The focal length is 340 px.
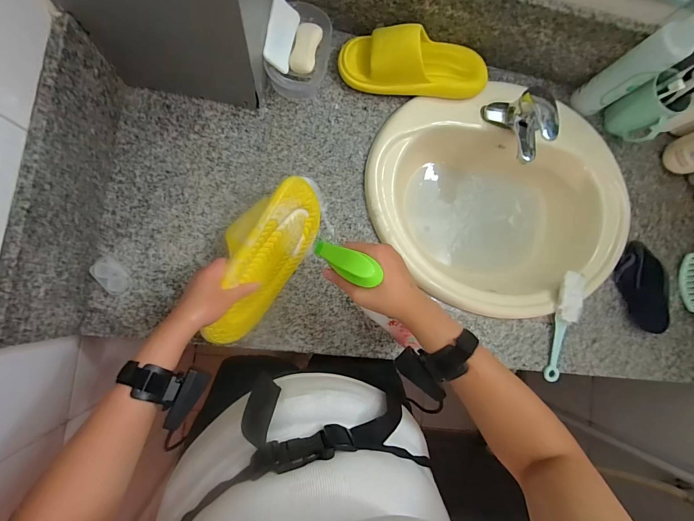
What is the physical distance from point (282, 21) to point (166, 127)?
262 mm

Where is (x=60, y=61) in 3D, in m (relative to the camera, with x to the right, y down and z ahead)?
(-0.356, -0.247, 0.420)

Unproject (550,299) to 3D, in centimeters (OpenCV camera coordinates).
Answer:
(38.3, 7.3, 63.5)

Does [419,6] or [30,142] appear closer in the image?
[30,142]

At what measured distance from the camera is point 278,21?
1.820 feet

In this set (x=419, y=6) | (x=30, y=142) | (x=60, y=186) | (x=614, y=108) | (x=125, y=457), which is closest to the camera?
(x=125, y=457)

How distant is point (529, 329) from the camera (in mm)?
633

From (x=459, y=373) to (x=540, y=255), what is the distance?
45.2 centimetres

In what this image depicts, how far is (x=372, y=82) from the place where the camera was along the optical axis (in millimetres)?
594

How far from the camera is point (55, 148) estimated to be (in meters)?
0.425

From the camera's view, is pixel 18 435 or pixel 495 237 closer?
pixel 18 435

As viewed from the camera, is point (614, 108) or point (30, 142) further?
point (614, 108)

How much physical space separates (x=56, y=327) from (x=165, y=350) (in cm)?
20.6

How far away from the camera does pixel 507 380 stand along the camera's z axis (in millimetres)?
376

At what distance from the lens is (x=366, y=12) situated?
23.12 inches

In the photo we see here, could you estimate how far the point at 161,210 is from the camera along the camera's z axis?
1.823 ft

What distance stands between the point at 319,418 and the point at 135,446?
0.620 ft

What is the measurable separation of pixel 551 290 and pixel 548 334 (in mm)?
82

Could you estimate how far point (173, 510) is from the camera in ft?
1.172

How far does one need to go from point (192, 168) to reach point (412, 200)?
0.420 metres

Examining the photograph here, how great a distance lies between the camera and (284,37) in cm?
57.0

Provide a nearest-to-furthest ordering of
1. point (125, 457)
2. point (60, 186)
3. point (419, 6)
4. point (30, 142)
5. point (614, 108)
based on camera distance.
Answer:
point (125, 457)
point (30, 142)
point (60, 186)
point (419, 6)
point (614, 108)

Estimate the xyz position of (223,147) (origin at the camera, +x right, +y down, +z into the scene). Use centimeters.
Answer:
(-21.3, -19.5, 58.2)
